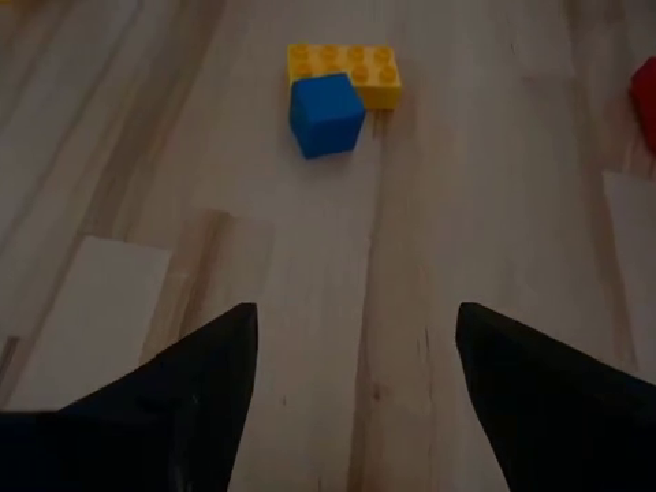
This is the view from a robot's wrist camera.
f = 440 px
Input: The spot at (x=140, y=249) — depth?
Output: Seen from the camera, the spot at (x=140, y=249) lies at a depth of 20.5 cm.
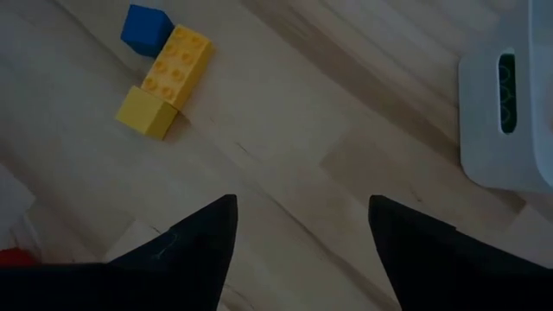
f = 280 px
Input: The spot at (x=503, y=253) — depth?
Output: Seen from the camera, the spot at (x=503, y=253) lies at a depth of 6.2 cm.
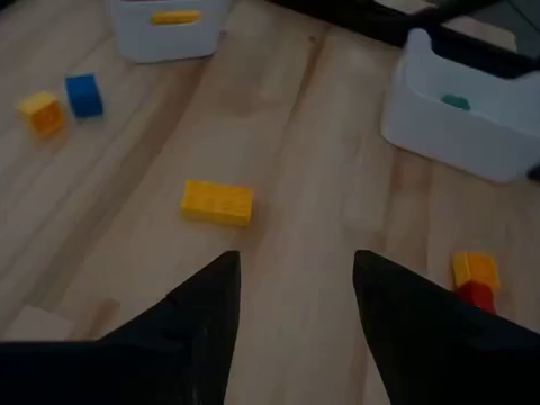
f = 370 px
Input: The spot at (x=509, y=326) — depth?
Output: Seen from the camera, the spot at (x=509, y=326) lies at a depth of 6.2 cm.
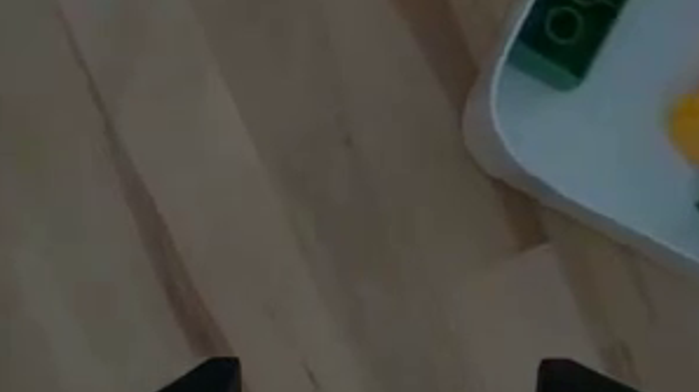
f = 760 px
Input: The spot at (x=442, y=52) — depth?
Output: Seen from the camera, the spot at (x=442, y=52) lies at a depth of 30.2 cm.
